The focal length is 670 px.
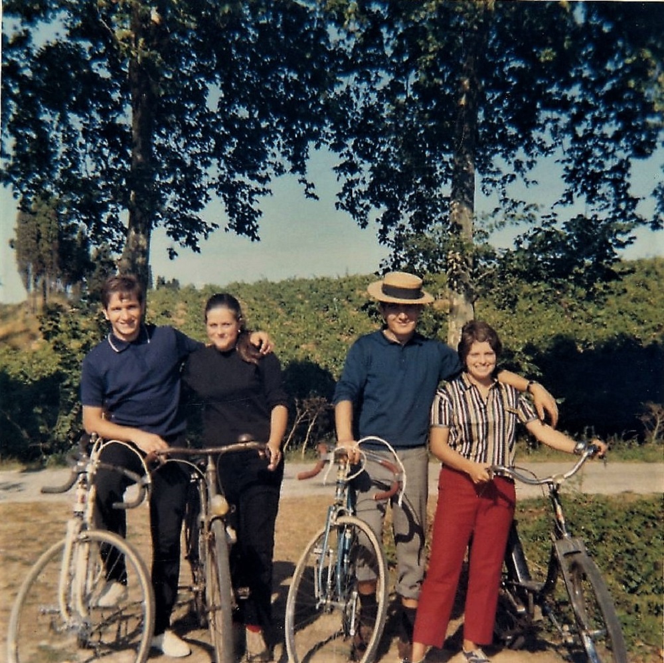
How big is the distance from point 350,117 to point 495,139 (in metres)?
1.22

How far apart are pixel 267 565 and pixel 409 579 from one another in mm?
711

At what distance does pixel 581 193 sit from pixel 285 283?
8.94 feet

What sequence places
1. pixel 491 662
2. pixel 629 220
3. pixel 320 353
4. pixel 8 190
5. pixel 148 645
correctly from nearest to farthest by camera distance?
pixel 148 645 < pixel 491 662 < pixel 8 190 < pixel 629 220 < pixel 320 353

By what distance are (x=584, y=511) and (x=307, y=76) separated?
14.2 feet

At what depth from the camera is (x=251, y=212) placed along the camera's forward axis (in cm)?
538

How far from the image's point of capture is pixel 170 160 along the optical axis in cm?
514

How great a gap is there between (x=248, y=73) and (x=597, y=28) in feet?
8.91

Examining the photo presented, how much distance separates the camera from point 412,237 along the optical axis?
17.8ft

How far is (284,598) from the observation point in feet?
14.0

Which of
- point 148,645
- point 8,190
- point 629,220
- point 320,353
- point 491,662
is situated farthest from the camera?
point 320,353

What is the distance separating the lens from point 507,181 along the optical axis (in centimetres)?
547

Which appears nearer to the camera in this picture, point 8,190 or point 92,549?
point 92,549

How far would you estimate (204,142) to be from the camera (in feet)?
16.9

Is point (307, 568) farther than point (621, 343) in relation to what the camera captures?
No

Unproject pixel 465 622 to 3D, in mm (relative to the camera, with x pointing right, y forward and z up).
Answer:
(660, 3336, -1443)

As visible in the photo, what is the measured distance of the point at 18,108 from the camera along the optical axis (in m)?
4.75

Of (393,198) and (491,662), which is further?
(393,198)

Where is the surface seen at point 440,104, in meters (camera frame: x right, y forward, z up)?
(0.86, 5.31, 1.79)

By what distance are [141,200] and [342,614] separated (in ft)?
10.9

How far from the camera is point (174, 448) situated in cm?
293

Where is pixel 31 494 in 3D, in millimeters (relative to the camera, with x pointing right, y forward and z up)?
(-2754, 6172, -1494)

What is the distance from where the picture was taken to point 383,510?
11.2 ft
